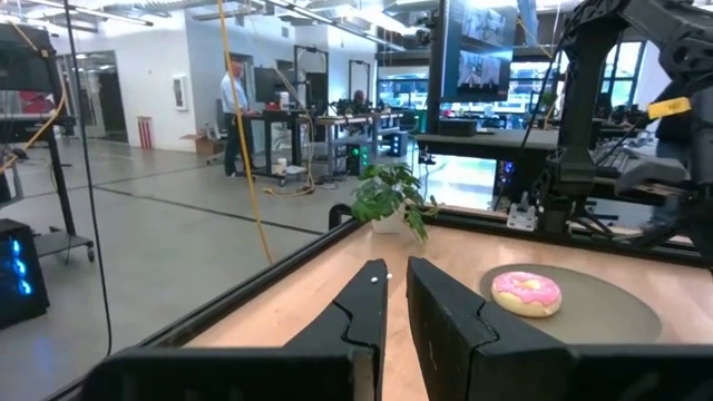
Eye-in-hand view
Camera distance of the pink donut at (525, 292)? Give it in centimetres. 43.6 cm
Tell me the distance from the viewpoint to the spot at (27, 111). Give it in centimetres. 206.2 cm
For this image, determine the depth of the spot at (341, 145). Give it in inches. 171.6 in
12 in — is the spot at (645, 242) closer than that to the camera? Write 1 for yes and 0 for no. 0
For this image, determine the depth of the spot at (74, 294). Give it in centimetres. 191.4 cm
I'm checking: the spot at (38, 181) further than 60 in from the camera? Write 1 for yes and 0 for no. 1
